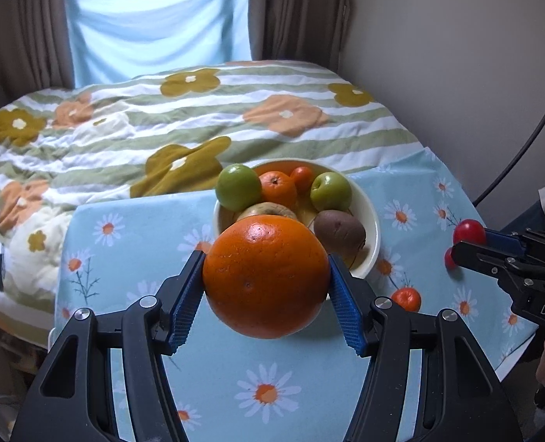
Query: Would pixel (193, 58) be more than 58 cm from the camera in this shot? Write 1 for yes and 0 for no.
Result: 1
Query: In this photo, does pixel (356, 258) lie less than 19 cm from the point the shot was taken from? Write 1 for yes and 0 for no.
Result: 0
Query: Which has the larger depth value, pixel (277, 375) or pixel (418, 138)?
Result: pixel (418, 138)
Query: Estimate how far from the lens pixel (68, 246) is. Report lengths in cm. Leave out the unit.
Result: 24.4
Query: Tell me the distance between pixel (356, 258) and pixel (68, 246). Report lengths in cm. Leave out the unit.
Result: 38.7
